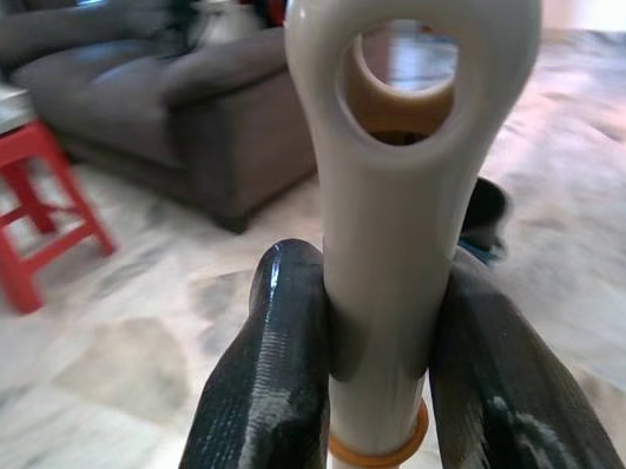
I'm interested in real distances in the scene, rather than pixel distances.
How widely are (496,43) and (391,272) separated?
0.04 metres

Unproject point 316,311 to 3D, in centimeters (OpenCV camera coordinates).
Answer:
(0.1, 1.2, 7.4)

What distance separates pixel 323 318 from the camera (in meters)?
0.07

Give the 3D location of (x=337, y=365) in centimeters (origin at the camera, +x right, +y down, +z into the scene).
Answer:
(0.4, 2.3, 8.6)

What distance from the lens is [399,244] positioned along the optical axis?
2.62 inches

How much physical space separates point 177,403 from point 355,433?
1018 mm

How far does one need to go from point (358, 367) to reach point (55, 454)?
109.2 cm

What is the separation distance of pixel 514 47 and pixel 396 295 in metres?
0.05

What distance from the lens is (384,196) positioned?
0.06m

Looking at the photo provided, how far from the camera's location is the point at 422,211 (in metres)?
0.06

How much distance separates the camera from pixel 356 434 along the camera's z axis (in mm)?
99

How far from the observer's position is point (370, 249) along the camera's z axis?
0.07m

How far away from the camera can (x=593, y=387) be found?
0.93 m

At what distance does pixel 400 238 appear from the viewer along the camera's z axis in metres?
0.07
